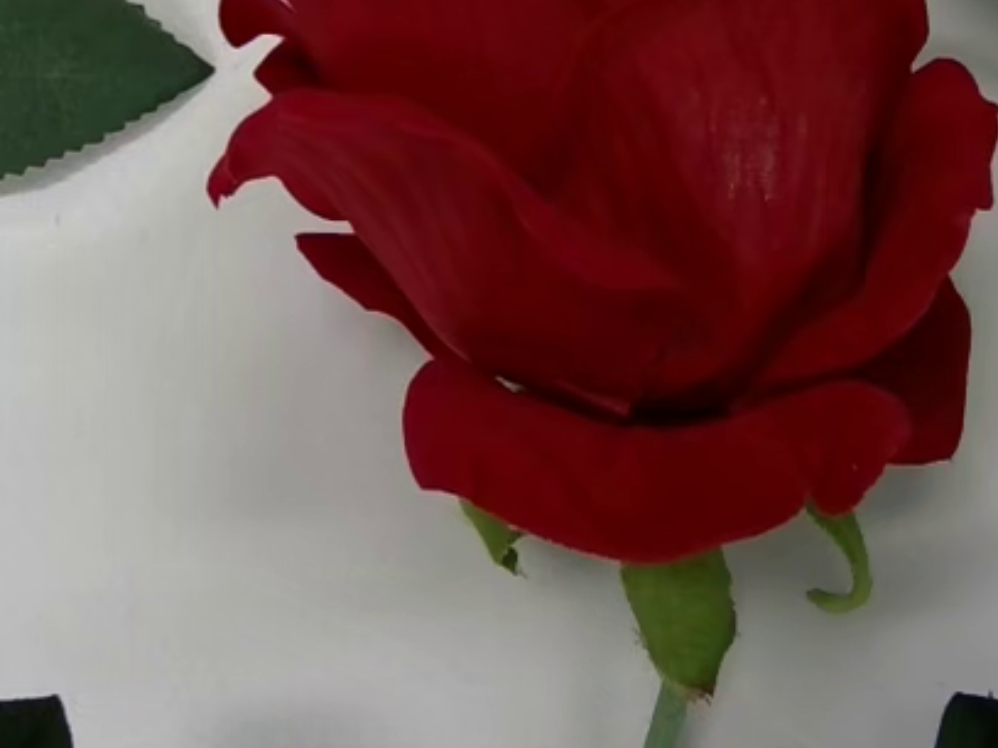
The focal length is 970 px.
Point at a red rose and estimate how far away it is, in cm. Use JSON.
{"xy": [624, 251], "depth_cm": 8.7}
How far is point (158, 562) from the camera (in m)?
0.15
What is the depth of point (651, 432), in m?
0.09
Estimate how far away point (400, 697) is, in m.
0.14
